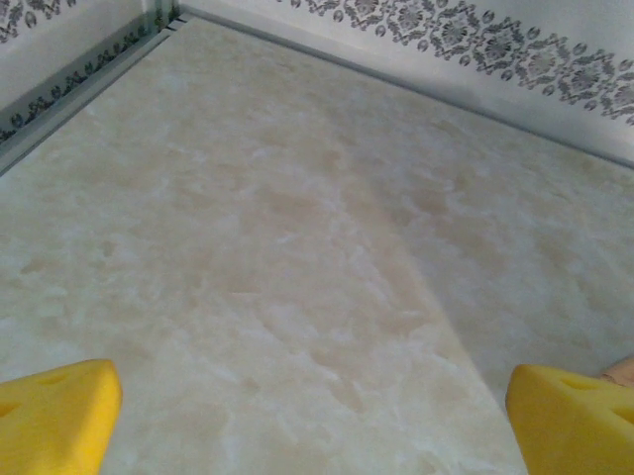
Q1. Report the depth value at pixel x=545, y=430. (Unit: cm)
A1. 8.1 cm

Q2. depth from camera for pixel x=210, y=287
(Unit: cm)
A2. 28.7 cm

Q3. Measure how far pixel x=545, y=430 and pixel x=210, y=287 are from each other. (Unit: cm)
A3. 24.0 cm

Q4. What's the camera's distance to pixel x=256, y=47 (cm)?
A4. 50.9 cm

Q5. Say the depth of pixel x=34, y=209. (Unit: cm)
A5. 29.6 cm

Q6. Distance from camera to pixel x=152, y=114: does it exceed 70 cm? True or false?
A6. False

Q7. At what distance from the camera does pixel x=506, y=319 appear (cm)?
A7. 32.6 cm

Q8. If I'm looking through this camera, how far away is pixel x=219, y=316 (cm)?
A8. 27.5 cm

